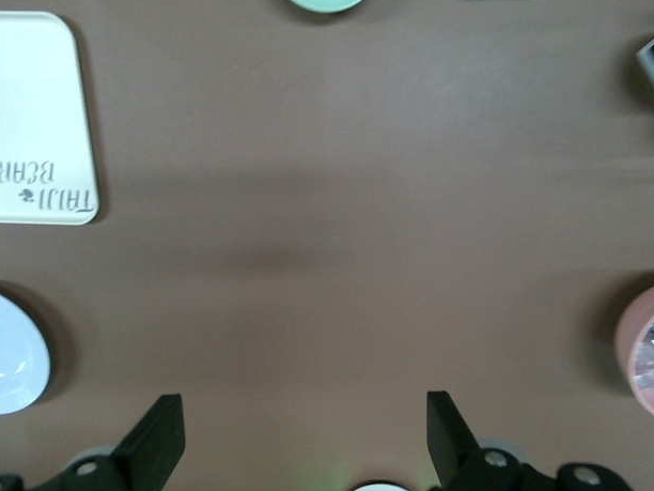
What's the as-the-crow-flies distance from the spot at column 616, row 217 to the spot at column 384, row 6? Measure in millimetres. No need to be exact. Just the number.
=> 397
What's the as-the-crow-flies distance from the spot at column 409, row 85 to the spot at column 305, row 137? Measure in millimetres. No need to be exact. Just the number.
=> 145
What's the as-the-crow-flies distance from the spot at column 633, row 318 to the spot at column 571, row 469? Measure in millimetres. No need to be exact. Just the number.
=> 519
What is the distance between the camera and the spot at column 305, row 137? Measure in millimetres. No need to be exact. Just the number.
=> 535
Can you see whether the spot at column 571, row 469 or the spot at column 409, row 85 is farther from the camera?
=> spot at column 409, row 85
the depth at the spot at column 633, row 318? Measure in millimetres. No need to be exact. Just the number.
=> 503
